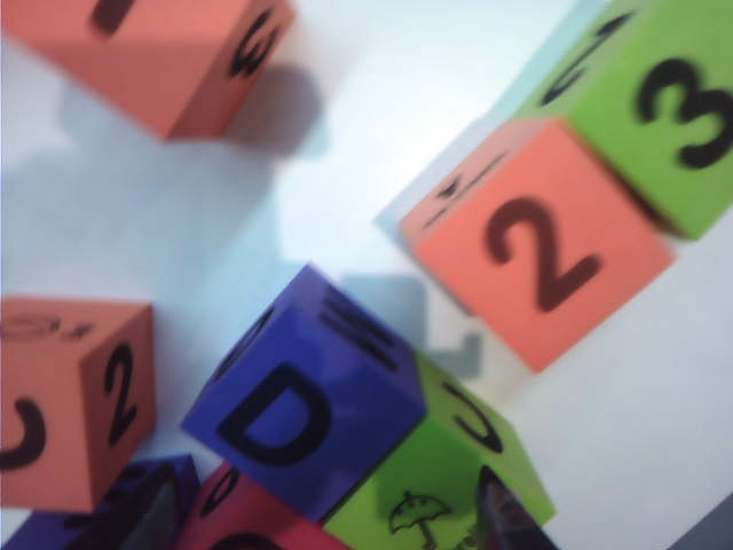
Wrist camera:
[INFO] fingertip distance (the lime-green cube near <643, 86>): 116 mm
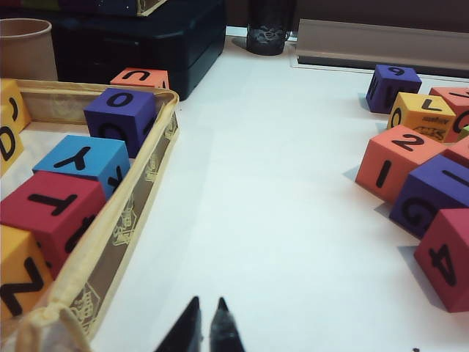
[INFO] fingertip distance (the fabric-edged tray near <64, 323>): 116 mm
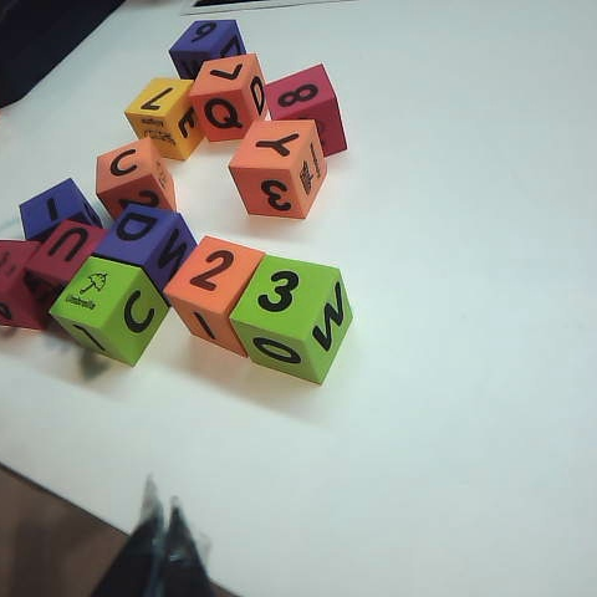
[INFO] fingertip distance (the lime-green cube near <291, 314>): 225 mm
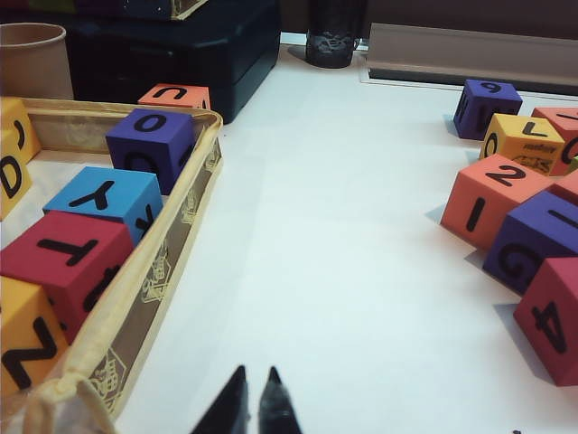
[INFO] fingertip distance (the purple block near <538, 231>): 229 mm
